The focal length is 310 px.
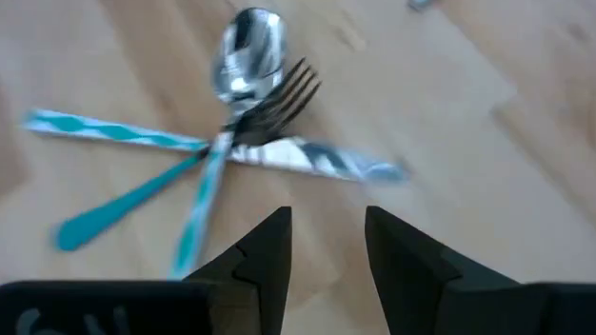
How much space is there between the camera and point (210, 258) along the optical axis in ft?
0.531

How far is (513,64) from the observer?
0.162m

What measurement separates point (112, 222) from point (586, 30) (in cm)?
27.7

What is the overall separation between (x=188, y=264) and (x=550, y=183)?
7.09 inches

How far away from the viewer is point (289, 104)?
175 mm

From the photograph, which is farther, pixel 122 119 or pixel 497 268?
pixel 122 119

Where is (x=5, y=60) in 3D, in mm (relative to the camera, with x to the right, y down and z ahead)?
(-208, -76, 220)

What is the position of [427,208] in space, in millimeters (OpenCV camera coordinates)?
(64, 20, 151)

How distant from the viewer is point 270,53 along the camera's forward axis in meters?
0.166

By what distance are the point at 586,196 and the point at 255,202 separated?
15.8 centimetres

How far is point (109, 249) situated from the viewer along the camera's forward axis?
17.2 centimetres

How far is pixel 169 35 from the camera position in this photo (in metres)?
0.202

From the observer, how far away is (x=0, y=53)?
0.222 meters

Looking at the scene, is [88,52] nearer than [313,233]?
No

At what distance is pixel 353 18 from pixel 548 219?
0.147 metres

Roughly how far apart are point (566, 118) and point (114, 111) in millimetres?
253

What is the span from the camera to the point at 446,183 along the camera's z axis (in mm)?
153

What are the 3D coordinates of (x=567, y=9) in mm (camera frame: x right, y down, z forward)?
(146, -85, 164)

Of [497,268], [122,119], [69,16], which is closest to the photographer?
[497,268]

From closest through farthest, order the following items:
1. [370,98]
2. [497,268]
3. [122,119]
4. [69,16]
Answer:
[497,268], [370,98], [122,119], [69,16]

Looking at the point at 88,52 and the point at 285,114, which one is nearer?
the point at 285,114

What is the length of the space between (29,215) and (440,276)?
8.95 inches

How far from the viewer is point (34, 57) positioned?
0.216 m
